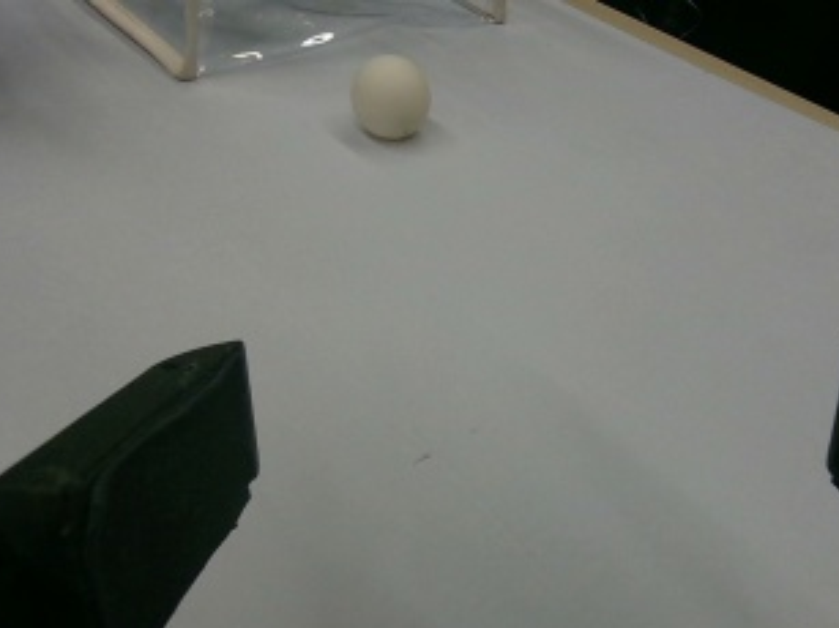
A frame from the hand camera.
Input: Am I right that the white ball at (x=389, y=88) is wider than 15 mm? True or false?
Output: True
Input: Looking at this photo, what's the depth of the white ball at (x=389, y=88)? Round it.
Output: 28 cm
